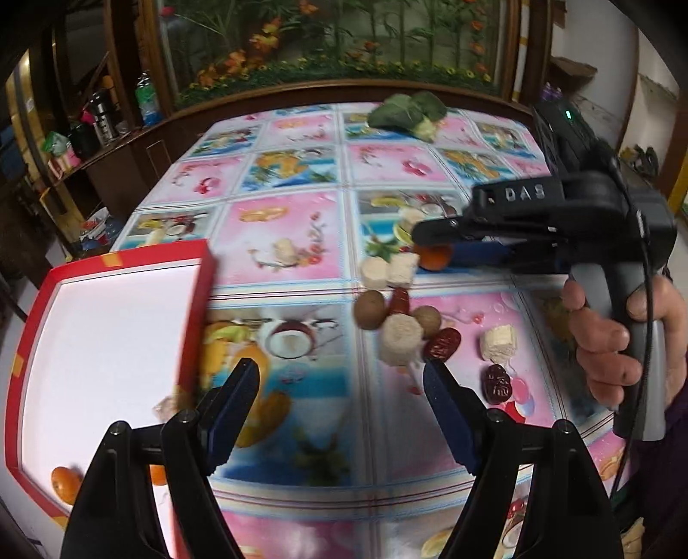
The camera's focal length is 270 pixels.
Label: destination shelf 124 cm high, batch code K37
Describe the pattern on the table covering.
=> printed squares with fruit and flowers
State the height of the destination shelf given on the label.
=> 124 cm
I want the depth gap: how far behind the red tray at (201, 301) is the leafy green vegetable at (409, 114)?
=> Roughly 184 mm.
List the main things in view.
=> table, tablecloth, tray, small food items, leafy green vegetable, hand-held gripper, hand
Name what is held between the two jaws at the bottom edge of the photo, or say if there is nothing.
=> nothing
